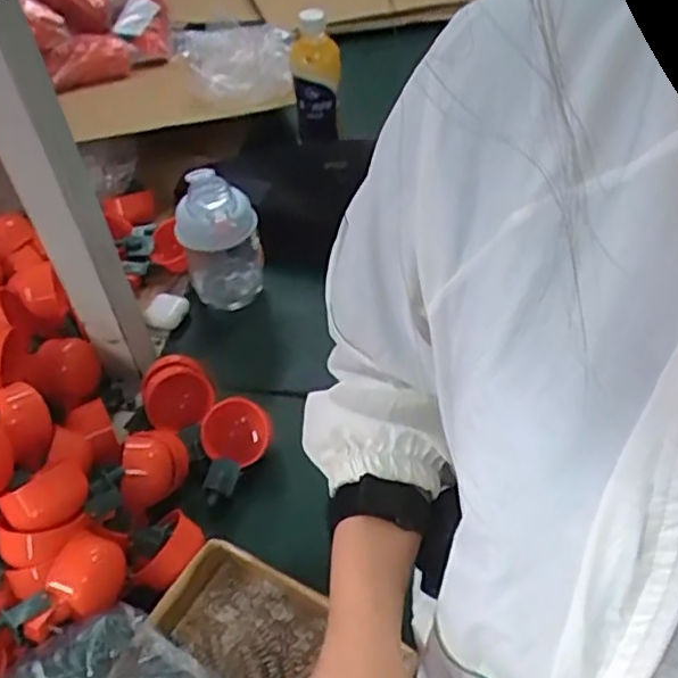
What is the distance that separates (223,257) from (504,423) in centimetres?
56.1

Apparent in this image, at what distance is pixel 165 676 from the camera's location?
1.595ft

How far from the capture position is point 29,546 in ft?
1.682

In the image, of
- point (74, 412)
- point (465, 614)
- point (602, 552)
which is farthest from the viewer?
point (74, 412)

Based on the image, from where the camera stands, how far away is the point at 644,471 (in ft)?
0.765

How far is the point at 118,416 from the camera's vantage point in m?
0.720

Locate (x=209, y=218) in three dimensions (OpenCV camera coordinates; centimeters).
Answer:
(-12.7, -11.8, 68.8)

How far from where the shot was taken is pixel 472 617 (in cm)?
32.1

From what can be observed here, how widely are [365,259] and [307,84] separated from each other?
545mm

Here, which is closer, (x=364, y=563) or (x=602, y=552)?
(x=602, y=552)

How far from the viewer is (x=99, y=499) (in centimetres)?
55.4

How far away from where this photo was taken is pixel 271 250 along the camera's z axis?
811 millimetres

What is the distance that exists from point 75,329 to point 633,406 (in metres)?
0.633

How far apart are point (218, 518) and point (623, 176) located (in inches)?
19.62

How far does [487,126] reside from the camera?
0.262m

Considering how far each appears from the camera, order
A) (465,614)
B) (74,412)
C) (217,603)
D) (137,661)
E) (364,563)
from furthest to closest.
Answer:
(74,412) → (217,603) → (137,661) → (364,563) → (465,614)

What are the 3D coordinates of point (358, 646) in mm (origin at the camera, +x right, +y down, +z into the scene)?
(10, 155, 352)

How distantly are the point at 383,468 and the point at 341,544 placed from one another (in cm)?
5.0

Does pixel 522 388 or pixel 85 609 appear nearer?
pixel 522 388

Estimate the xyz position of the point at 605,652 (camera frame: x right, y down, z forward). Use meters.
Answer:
(0.104, 0.123, 0.272)

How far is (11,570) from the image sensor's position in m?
0.519

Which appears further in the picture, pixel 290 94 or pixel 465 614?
pixel 290 94

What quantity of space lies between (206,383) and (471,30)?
1.527 ft
